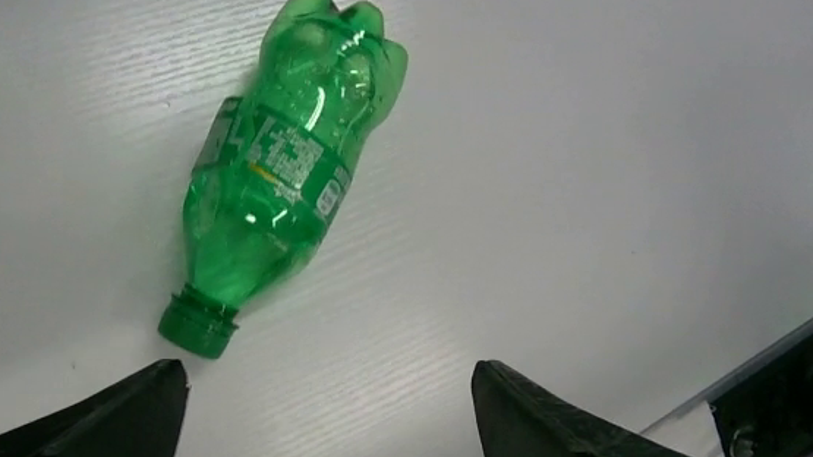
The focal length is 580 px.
Straight-line range from the fingertips to the green bottle located at (274, 169): 10.1 cm.
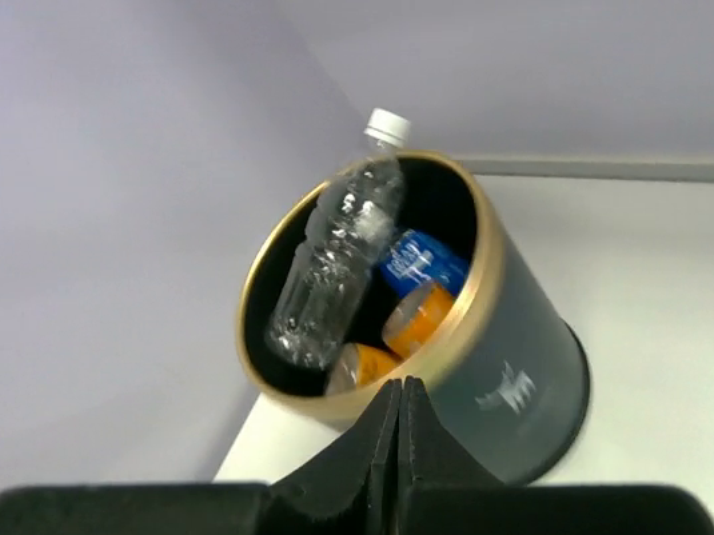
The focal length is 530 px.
Straight-line range from the fingertips to the bin located at (502, 367): 24.4 cm.
